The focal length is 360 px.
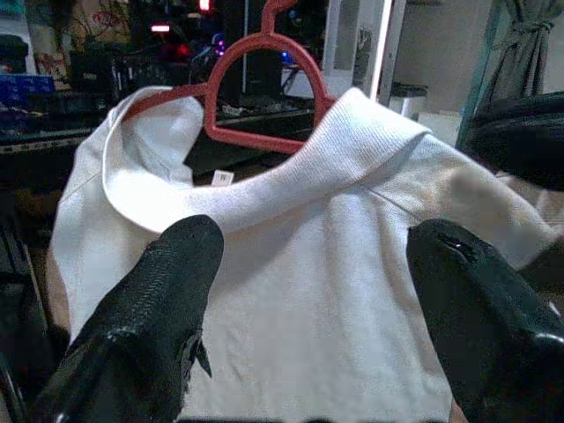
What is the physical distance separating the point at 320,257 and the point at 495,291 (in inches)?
5.48

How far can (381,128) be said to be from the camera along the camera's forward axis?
0.560ft

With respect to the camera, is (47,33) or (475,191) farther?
(47,33)

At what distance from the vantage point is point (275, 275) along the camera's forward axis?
0.727 feet

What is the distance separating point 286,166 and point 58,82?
109.2 cm

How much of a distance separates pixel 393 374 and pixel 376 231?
7.9cm

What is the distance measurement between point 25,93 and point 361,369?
1015 mm

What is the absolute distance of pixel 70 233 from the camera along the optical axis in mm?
256

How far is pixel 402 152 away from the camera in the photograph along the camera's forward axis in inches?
6.78

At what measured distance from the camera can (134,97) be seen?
25.6cm

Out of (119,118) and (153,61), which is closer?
(119,118)

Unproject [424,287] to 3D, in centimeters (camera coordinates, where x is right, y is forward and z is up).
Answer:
(3.5, 9.1, -2.0)

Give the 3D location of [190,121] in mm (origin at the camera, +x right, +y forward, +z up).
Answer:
(-72, 277, 68)

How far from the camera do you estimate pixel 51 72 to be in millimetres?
1020

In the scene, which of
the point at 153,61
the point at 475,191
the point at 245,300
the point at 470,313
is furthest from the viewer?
the point at 153,61

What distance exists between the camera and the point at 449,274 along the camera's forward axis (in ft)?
0.256

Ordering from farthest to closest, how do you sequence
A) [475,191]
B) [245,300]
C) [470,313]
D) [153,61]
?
[153,61], [245,300], [475,191], [470,313]

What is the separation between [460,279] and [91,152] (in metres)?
0.246

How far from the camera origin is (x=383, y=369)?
0.648 feet

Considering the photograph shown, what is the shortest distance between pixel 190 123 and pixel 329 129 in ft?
0.462

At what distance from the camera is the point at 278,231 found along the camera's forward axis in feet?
0.661

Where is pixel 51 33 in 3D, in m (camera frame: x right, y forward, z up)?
(-0.680, 1.051, 0.513)
